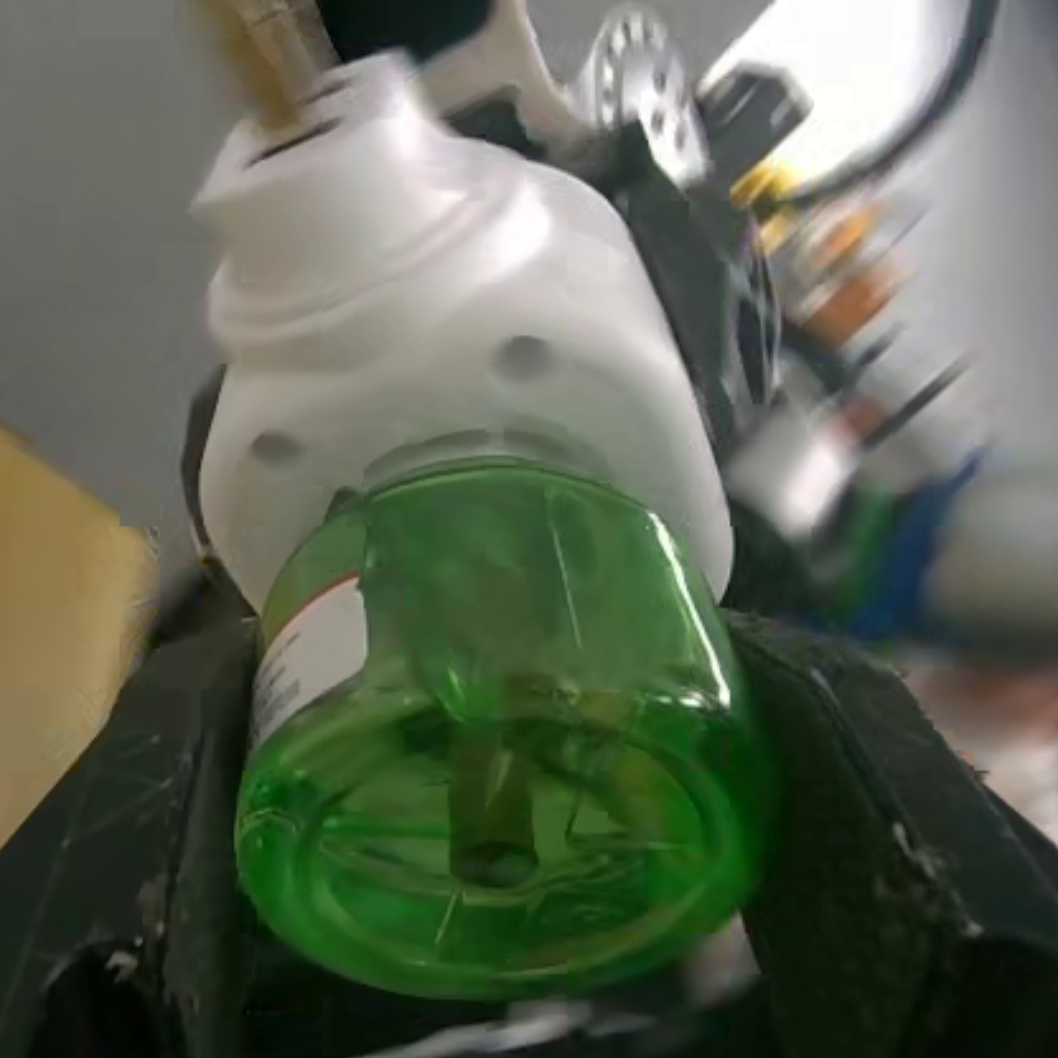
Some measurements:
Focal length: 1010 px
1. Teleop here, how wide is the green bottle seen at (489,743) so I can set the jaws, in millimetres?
39 mm.
